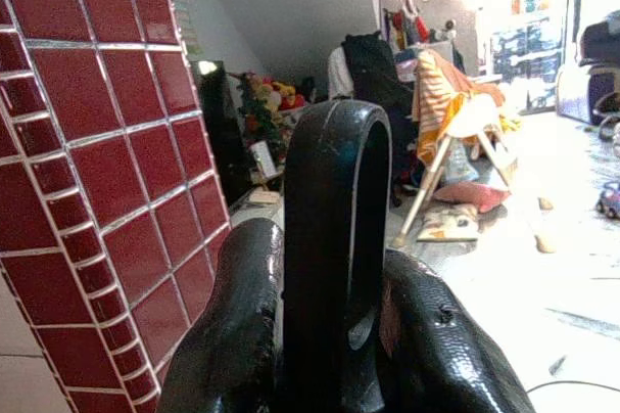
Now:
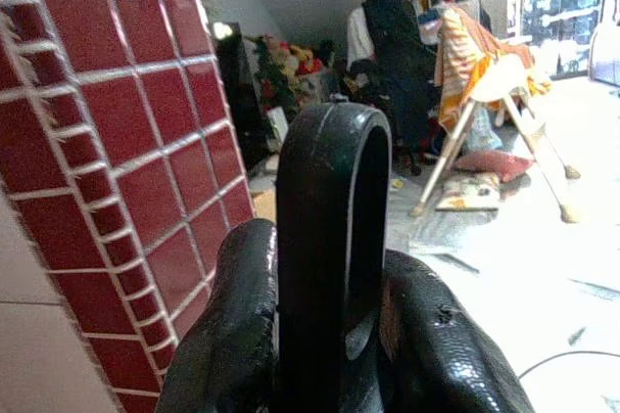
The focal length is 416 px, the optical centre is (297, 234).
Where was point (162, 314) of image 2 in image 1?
[147, 366]
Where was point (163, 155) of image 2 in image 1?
[150, 210]
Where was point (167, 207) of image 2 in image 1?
[152, 259]
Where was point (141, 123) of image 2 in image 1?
[129, 180]
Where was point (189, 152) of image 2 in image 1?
[175, 205]
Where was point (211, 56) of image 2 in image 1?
[198, 111]
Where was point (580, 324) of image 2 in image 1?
[560, 353]
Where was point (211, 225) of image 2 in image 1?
[196, 274]
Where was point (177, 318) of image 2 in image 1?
[161, 369]
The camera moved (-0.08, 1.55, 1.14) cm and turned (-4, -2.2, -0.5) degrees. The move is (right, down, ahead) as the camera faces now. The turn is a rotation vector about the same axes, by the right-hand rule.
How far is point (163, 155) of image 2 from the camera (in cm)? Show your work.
Match in image 1: (150, 210)
Lens distortion: small
Corrected for the turn = (150, 210) rotated by (4, 2.2, 0.5) degrees = (167, 180)
Disparity in y = 180 - 155 = 25 px
Pixels from centre = 180 - 234 = -54 px
Depth = (focal length * move down - pixels from centre * move ahead) / disparity = (416 * 1.55 - (-54) * 1.14) / 25 = (644.8 - (-61.56)) / 25 = 706.36 / 25 = 28.3 cm
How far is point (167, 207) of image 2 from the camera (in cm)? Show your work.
Match in image 1: (152, 259)
Lens distortion: small
Corrected for the turn = (152, 259) rotated by (4, 2.2, 0.5) degrees = (170, 229)
Disparity in y = 229 - 207 = 22 px
Pixels from centre = 229 - 234 = -5 px
Depth = (focal length * move down - pixels from centre * move ahead) / disparity = (416 * 1.55 - (-5) * 1.14) / 22 = (644.8 - (-5.7)) / 22 = 650.5 / 22 = 29.6 cm
